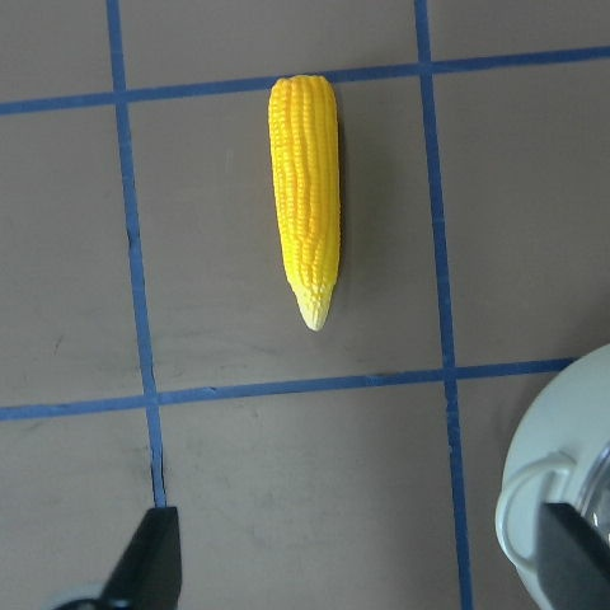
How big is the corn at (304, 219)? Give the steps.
True size ≈ 17.1 cm
Opposite edges: (301, 75), (307, 325)
Size in pixels = √((307 − 301)² + (325 − 75)²) = 250 px
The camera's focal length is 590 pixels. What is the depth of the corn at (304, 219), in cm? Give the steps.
Distance = focal length × true size / size in pixels = 590 × 17.1 / 250 = 40.4 cm
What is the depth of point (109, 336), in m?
0.44
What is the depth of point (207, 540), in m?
0.44
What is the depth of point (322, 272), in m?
0.40
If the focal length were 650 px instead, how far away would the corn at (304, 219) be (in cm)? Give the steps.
Distance = focal length × true size / size in pixels = 650 × 17.1 / 250 = 44.5 cm
